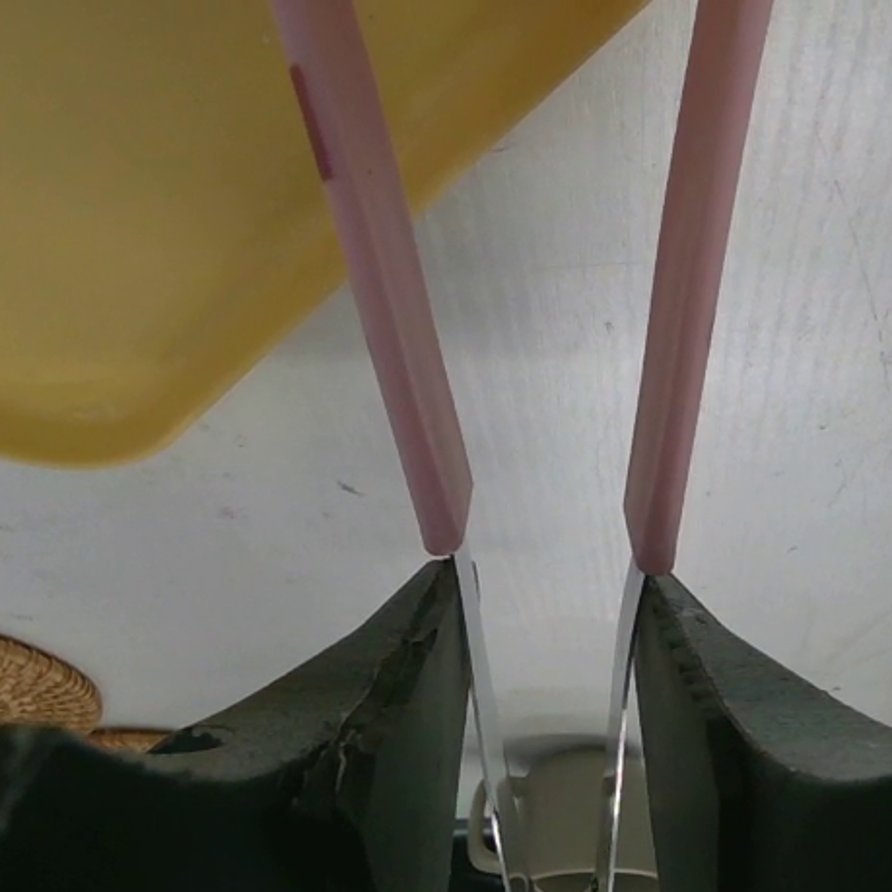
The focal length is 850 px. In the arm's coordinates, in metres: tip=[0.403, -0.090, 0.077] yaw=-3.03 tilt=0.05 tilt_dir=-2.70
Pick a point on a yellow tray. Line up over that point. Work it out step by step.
Yellow tray: at (32, 251)
Spot straight below the gripper: (543, 371)
Gap right in the picture ≈ -0.094 m
Gap up in the picture ≈ 0.036 m
Picture right, in the arm's axes = (cos(yaw), sin(yaw)) = (cos(-3.03), sin(-3.03)) = (-0.994, -0.111)
Picture up, in the arm's axes = (-sin(yaw), cos(yaw)) = (0.111, -0.994)
Move = gap right × picture right + gap up × picture up = -0.094 × (-0.994, -0.111) + 0.036 × (0.111, -0.994) = (0.097, -0.025) m
Target = tip + move = (0.403, -0.090) + (0.097, -0.025) = (0.500, -0.115) m
Distance to move = √(0.097² + (-0.025)²) = 0.100 m
Already lined up (within 0.02 m)? 0.100 ≥ 0.02, so no
